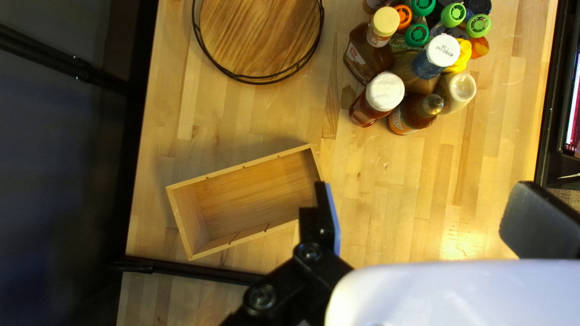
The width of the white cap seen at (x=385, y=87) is 5.9 centimeters.
